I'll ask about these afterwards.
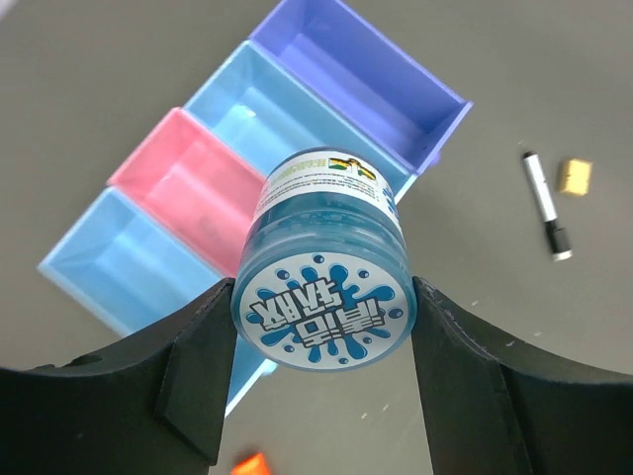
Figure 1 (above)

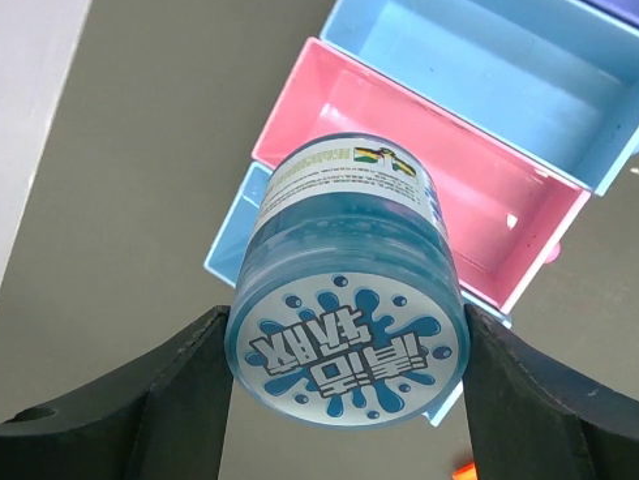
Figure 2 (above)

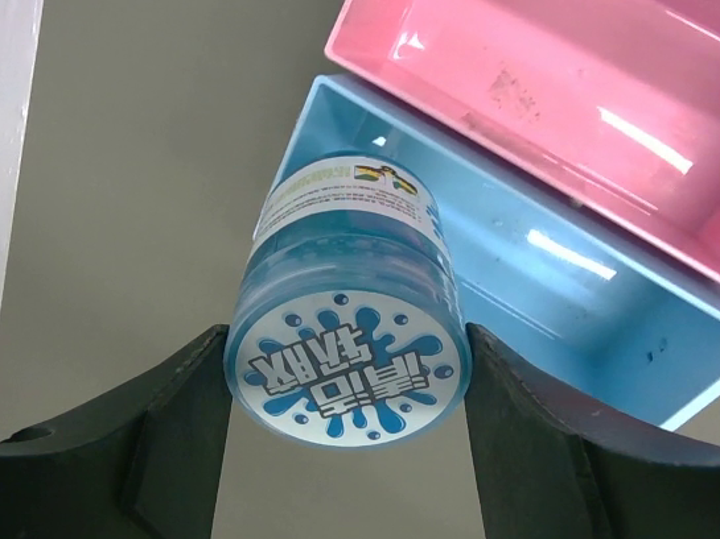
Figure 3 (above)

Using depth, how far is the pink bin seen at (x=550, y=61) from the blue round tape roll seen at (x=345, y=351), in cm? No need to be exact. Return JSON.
{"result_cm": 17}
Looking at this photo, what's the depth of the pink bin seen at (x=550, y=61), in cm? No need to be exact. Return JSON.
{"result_cm": 22}
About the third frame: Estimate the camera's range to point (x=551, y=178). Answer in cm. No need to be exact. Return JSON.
{"result_cm": 17}
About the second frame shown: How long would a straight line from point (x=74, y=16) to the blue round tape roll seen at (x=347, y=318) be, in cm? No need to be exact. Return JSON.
{"result_cm": 38}
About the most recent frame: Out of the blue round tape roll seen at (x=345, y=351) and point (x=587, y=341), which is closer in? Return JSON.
{"result": "blue round tape roll seen at (x=345, y=351)"}
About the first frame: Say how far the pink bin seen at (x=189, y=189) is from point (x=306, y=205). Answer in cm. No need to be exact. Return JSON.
{"result_cm": 24}
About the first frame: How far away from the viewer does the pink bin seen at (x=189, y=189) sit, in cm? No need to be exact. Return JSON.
{"result_cm": 34}
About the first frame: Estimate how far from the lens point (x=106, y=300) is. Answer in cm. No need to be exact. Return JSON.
{"result_cm": 29}
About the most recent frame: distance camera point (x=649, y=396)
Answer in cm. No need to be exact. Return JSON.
{"result_cm": 19}
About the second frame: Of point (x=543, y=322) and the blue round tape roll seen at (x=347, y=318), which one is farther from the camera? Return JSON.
{"result": "point (x=543, y=322)"}
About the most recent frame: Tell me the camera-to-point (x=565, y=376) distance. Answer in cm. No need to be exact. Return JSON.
{"result_cm": 23}
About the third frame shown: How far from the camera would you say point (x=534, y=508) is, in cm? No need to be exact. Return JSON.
{"result_cm": 9}
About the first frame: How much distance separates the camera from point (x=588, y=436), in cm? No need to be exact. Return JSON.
{"result_cm": 5}
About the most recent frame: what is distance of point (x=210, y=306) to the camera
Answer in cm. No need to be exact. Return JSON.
{"result_cm": 32}
